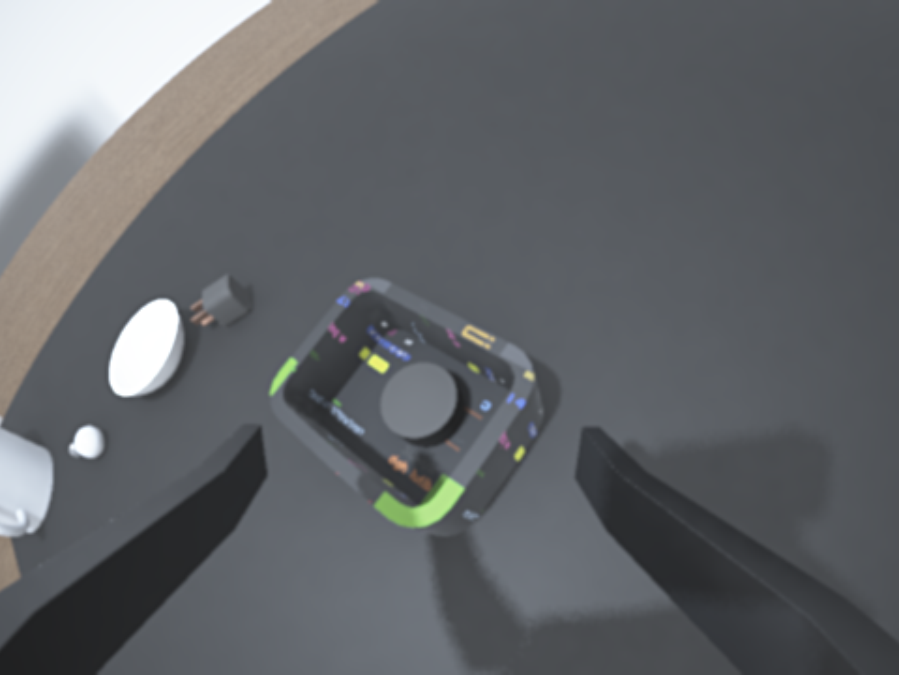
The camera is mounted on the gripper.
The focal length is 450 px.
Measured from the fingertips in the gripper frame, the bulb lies 0.272 metres left, 0.084 metres down and 0.148 metres forward.
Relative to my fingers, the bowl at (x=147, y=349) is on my left.
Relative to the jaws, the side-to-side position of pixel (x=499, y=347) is 0.033 metres right.
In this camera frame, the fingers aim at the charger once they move up.
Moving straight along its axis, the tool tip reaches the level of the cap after 0.082 metres.
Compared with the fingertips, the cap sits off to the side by 0.001 metres right.
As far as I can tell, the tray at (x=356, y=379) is 0.253 metres from the camera.
